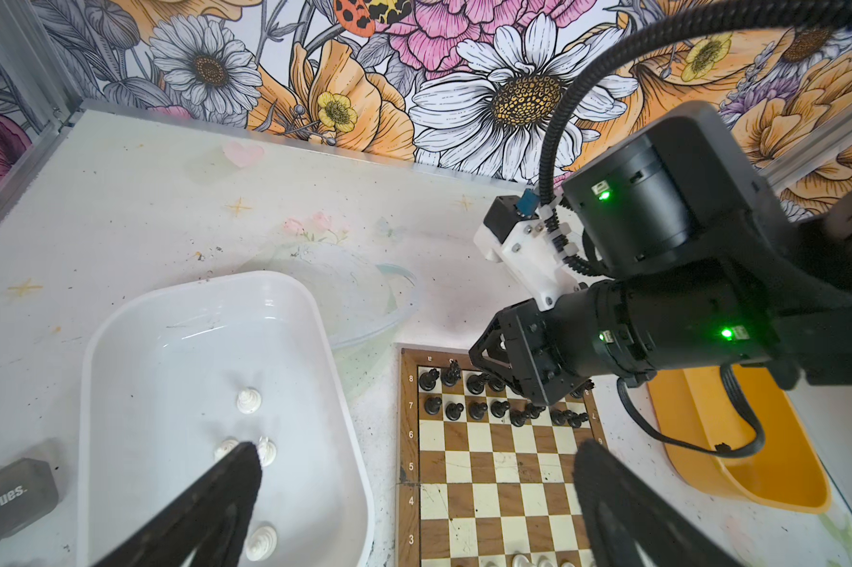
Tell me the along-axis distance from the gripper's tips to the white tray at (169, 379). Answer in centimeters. The white tray at (169, 379): 16.3 cm.
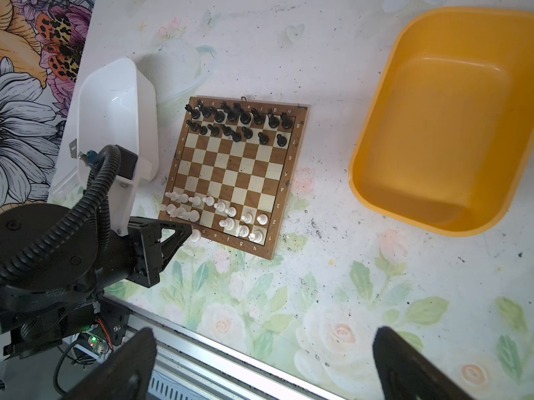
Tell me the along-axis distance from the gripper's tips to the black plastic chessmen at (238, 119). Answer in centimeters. The black plastic chessmen at (238, 119): 36.8 cm.
